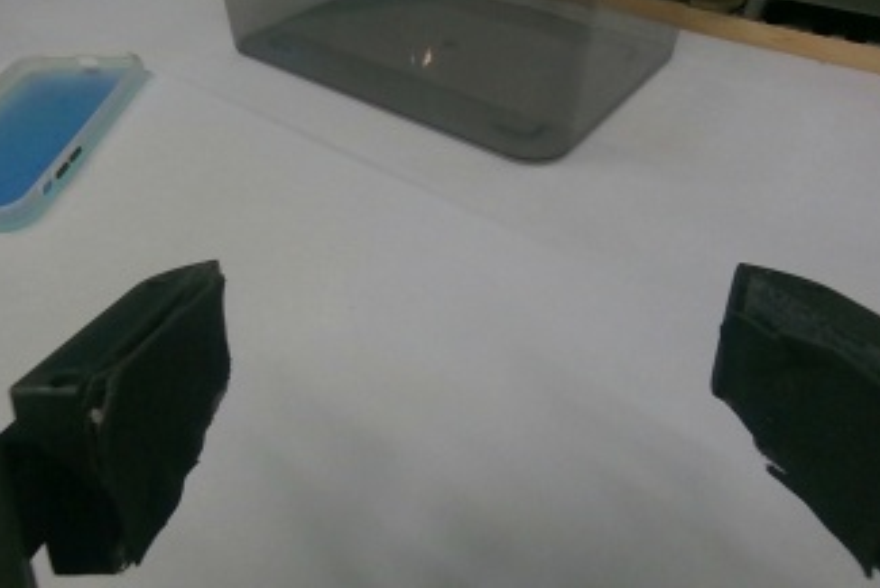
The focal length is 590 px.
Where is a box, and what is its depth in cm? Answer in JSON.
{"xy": [456, 28], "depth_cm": 24.6}
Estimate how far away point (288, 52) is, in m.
0.33
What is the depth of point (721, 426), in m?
0.17
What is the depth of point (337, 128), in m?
0.29
